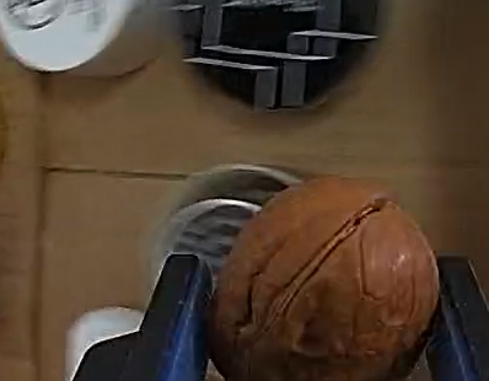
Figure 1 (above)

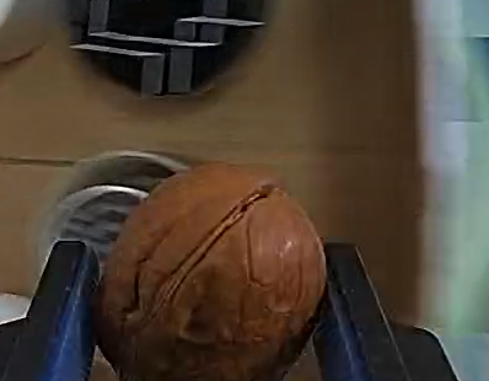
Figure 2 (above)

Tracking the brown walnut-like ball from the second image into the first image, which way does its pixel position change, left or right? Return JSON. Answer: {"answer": "right"}
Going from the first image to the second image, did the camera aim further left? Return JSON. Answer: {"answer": "no"}
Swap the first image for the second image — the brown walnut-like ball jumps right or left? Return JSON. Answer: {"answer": "left"}
